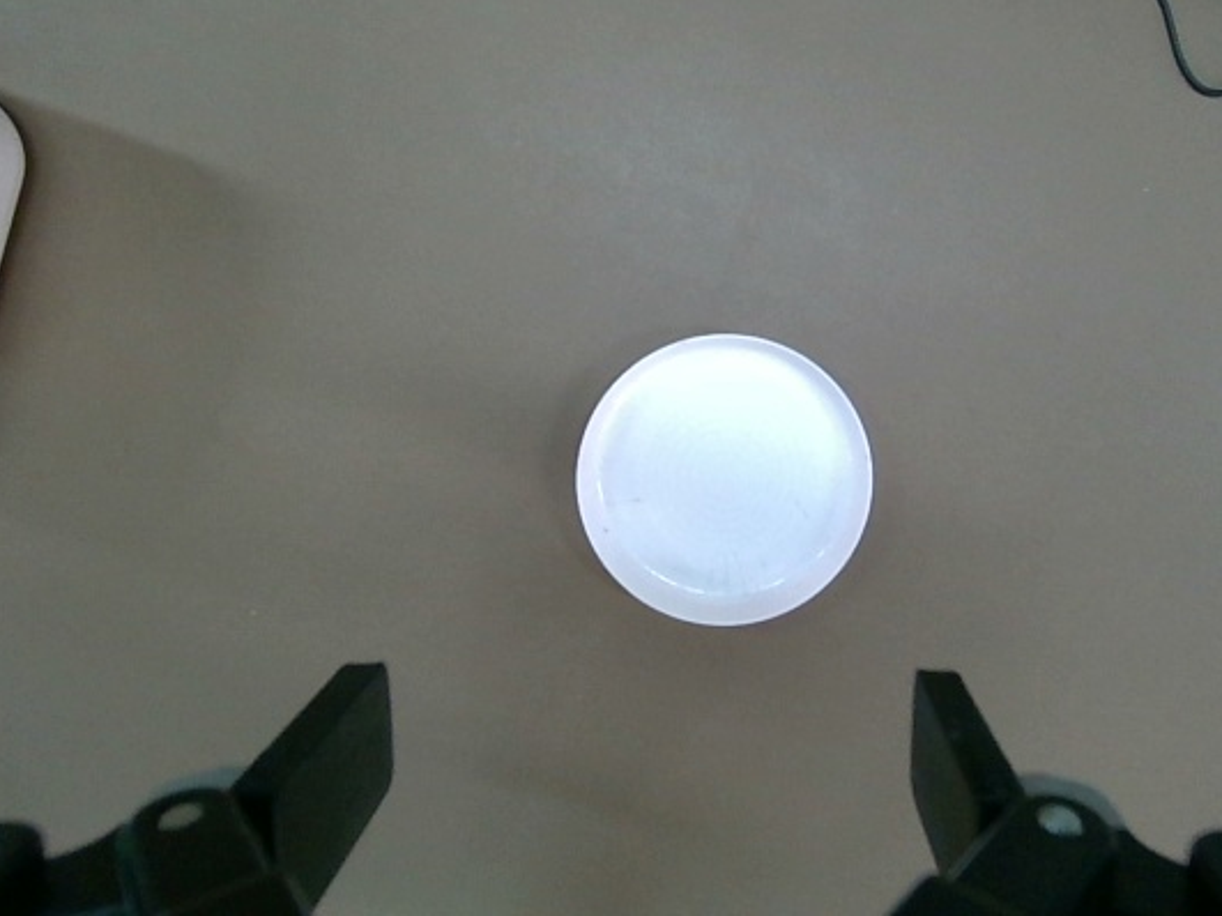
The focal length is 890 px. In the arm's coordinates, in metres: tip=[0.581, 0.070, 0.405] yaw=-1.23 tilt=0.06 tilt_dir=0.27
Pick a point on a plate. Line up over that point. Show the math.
Plate: pixel (726, 456)
Where the gripper would land: (694, 424)
Error right in the picture ≈ 0.019 m
Error up in the picture ≈ -0.021 m
Picture right, in the arm's axes = (cos(yaw), sin(yaw)) = (cos(-1.23), sin(-1.23)) = (0.334, -0.942)
Picture up, in the arm's axes = (-sin(yaw), cos(yaw)) = (0.942, 0.334)
Move = error right × picture right + error up × picture up = 0.019 × (0.334, -0.942) + (-0.021) × (0.942, 0.334) = (-0.013, -0.025) m
Target = tip + move = (0.581, 0.070) + (-0.013, -0.025) = (0.568, 0.045) m
Length of the move = √((-0.013)² + (-0.025)²) = 0.028 m
Lined up to begin with (within 0.02 m)? 0.028 ≥ 0.02, so no
